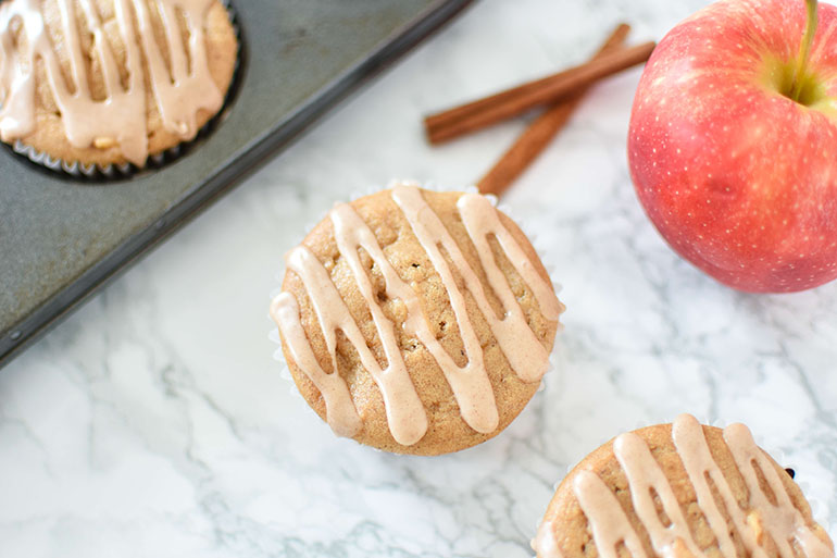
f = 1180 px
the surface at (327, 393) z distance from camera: 27.0 cm
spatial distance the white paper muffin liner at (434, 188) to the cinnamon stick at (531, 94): 3.9 cm
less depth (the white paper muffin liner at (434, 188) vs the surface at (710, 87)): The surface at (710, 87)
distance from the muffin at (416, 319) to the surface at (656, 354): 6.9 cm
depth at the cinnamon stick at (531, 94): 31.8 cm
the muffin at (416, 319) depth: 27.3 cm
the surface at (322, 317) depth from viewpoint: 27.3 cm
